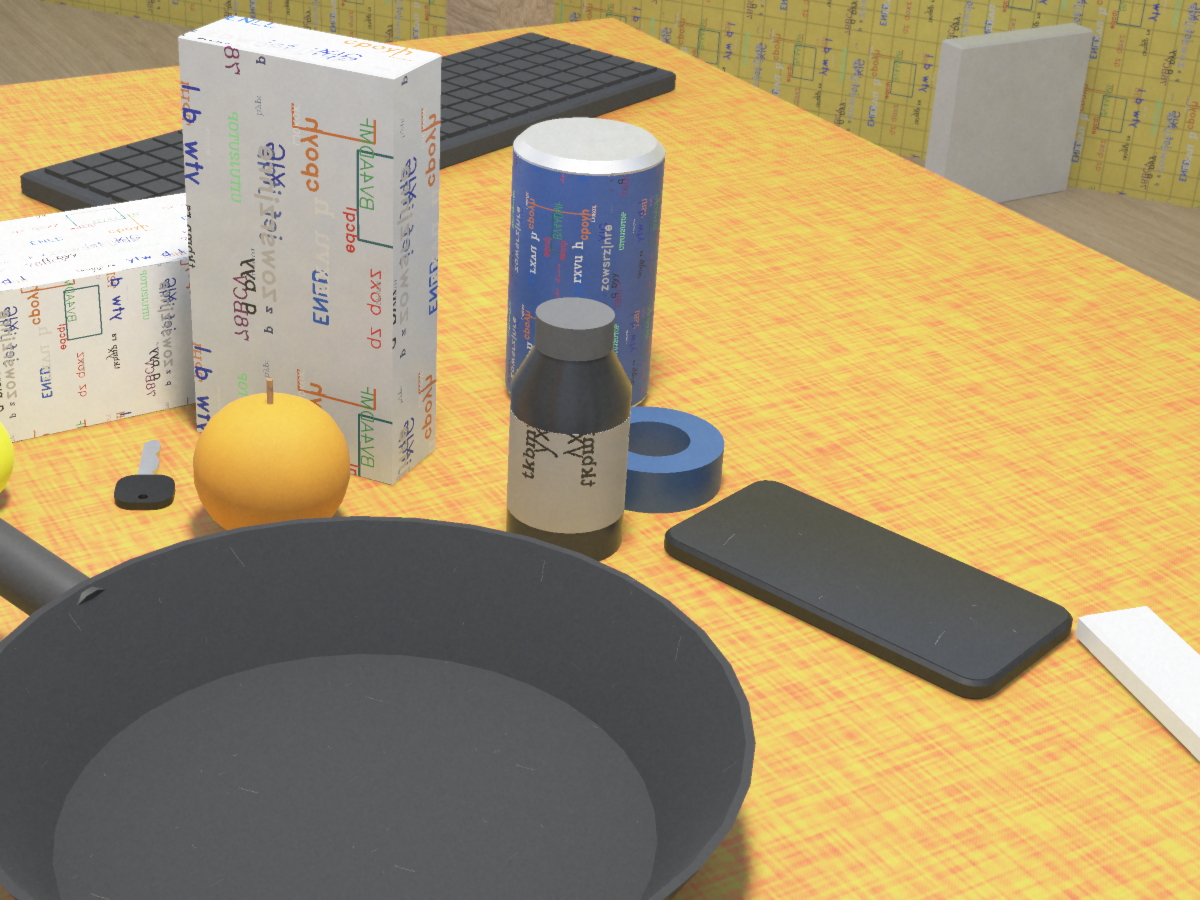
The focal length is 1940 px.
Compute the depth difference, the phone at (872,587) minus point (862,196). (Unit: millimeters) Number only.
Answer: -411
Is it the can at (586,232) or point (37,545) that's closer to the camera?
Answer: point (37,545)
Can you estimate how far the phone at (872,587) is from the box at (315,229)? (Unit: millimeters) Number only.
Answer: 259
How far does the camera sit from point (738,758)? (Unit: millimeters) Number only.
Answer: 581
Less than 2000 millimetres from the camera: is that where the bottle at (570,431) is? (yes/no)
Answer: Yes
